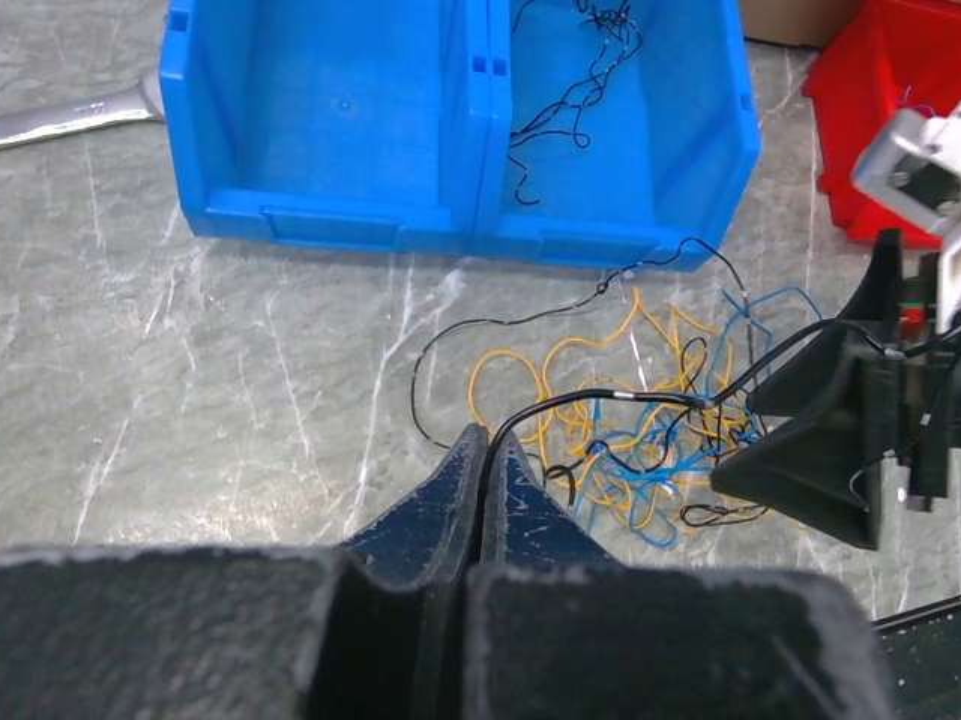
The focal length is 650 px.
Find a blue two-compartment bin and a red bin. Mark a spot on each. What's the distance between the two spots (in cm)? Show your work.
Blue two-compartment bin: at (347, 105), depth ≈ 42.6 cm
Red bin: at (913, 56), depth ≈ 52.2 cm
Difference in the image plane ≈ 44.2 cm
Depth difference = 52.2 − 42.6 = 9.6 cm
Distance = √(difference in the image plane² + depth difference²) = √(44.2² + 9.6²) = 45.2 cm
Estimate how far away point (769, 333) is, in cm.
45.8
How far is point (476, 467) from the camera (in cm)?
11.4
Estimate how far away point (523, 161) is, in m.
0.446
